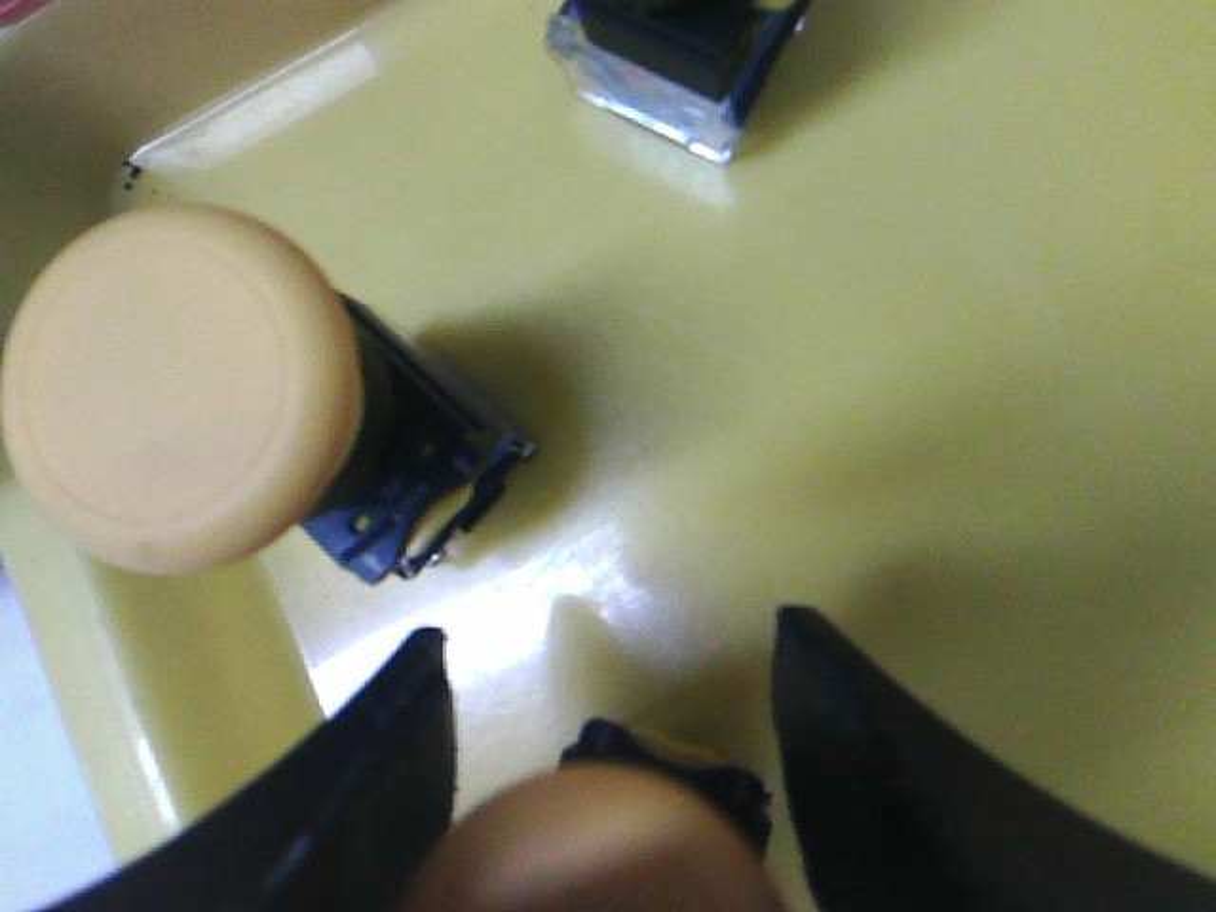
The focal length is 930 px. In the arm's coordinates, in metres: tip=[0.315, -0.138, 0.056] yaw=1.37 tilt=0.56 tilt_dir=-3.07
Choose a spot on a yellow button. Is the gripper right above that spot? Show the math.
Yellow button: at (183, 390)
Going straight down, the gripper lands at: (668, 665)
Offset right in the picture ≈ -0.038 m
Offset up in the picture ≈ 0.033 m
Picture right, in the arm's axes = (cos(yaw), sin(yaw)) = (cos(1.37), sin(1.37)) = (0.199, 0.980)
Picture up, in the arm's axes = (-sin(yaw), cos(yaw)) = (-0.980, 0.199)
Move = offset right × picture right + offset up × picture up = -0.038 × (0.199, 0.980) + 0.033 × (-0.980, 0.199) = (-0.040, -0.031) m
Target = tip + move = (0.315, -0.138) + (-0.040, -0.031) = (0.275, -0.169) m
Distance to move = √((-0.040)² + (-0.031)²) = 0.051 m
Lined up (within 0.02 m)? 0.051 ≥ 0.02, so no
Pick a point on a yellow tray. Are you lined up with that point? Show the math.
Yellow tray: at (876, 371)
Going straight down, the gripper lands at: (668, 665)
Offset right in the picture ≈ 0.038 m
Offset up in the picture ≈ 0.050 m
Picture right, in the arm's axes = (cos(yaw), sin(yaw)) = (cos(1.37), sin(1.37)) = (0.199, 0.980)
Picture up, in the arm's axes = (-sin(yaw), cos(yaw)) = (-0.980, 0.199)
Move = offset right × picture right + offset up × picture up = 0.038 × (0.199, 0.980) + 0.050 × (-0.980, 0.199) = (-0.041, 0.047) m
Target = tip + move = (0.315, -0.138) + (-0.041, 0.047) = (0.274, -0.091) m
Distance to move = √((-0.041)² + 0.047²) = 0.062 m
Lined up (within 0.02 m)? 0.062 ≥ 0.02, so no
